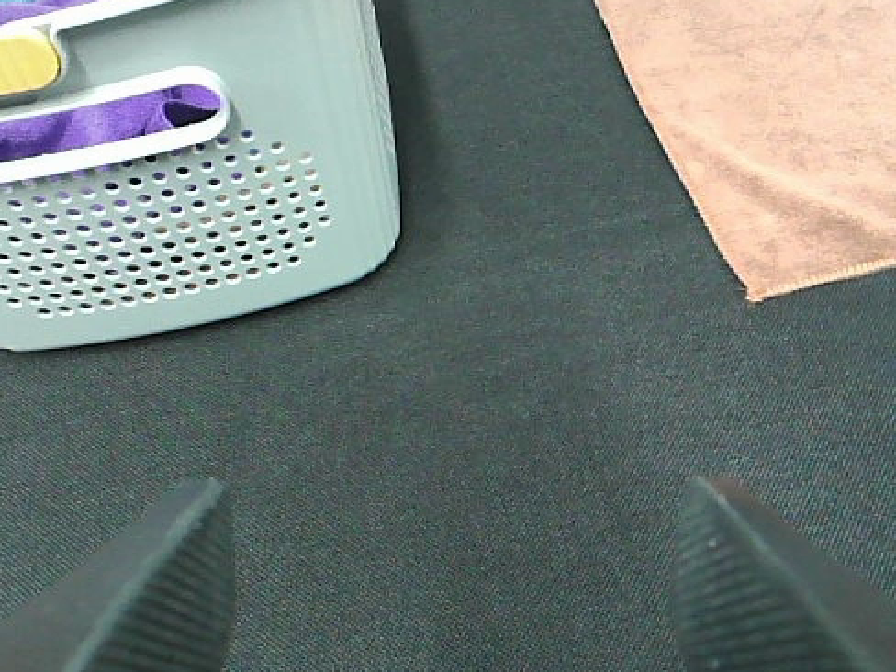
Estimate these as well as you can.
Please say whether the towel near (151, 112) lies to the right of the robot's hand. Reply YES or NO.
NO
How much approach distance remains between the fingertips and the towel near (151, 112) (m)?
0.316 meters
